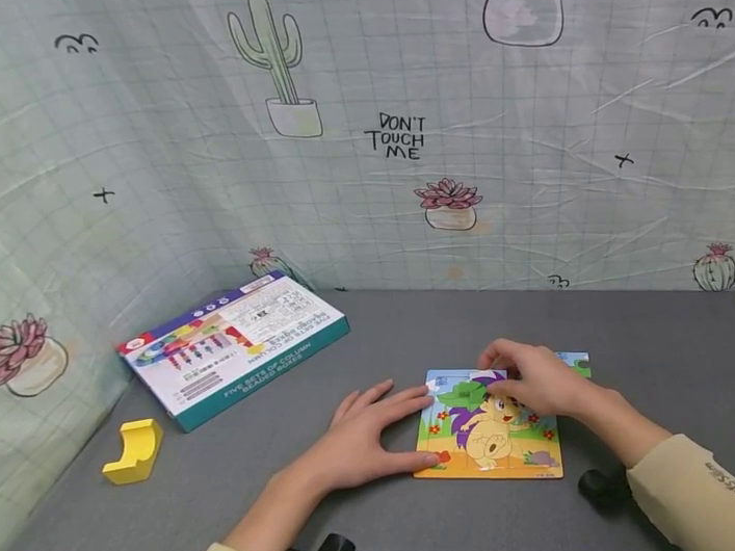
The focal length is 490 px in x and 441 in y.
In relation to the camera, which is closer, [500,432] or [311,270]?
[500,432]

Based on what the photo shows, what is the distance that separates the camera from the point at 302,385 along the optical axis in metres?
0.615

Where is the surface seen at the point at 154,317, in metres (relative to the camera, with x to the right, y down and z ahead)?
(-0.282, 0.064, 0.745)

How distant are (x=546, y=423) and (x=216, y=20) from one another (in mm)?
569

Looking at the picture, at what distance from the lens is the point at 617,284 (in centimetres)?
64.7

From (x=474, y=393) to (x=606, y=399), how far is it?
0.535 ft

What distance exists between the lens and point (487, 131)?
543mm

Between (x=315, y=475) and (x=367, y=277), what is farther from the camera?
(x=367, y=277)

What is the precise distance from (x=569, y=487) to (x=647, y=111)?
1.458 feet

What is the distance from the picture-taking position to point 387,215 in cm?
65.8

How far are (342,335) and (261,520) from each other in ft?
0.949

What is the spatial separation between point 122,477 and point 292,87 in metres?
0.475

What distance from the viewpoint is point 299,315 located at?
67.2 cm

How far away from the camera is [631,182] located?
0.543 metres

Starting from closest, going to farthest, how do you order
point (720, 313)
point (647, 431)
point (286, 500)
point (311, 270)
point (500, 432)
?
point (647, 431) → point (286, 500) → point (500, 432) → point (720, 313) → point (311, 270)

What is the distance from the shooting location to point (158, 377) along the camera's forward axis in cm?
62.2

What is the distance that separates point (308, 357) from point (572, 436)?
34.1 centimetres

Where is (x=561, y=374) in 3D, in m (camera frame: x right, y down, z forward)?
(0.184, 0.105, 0.440)

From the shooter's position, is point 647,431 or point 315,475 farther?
point 315,475

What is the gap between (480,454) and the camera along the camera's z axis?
1.577ft

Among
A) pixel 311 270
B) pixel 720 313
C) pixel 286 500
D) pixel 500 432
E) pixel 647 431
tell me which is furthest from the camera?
pixel 311 270

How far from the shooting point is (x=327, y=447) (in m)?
0.460

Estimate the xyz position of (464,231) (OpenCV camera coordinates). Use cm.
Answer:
(12.8, -6.5, 64.2)
